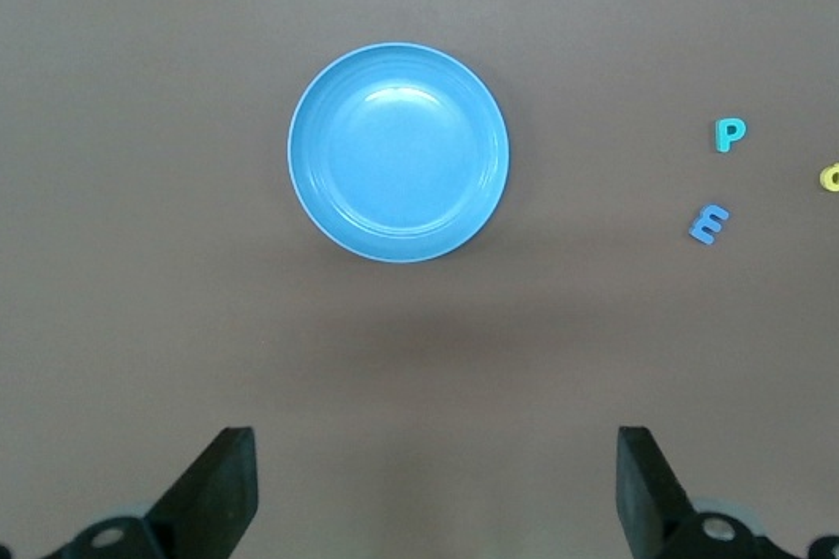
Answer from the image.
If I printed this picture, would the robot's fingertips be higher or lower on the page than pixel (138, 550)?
Higher
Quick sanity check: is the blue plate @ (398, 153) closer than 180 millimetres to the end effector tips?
No
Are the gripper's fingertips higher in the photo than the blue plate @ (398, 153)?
No
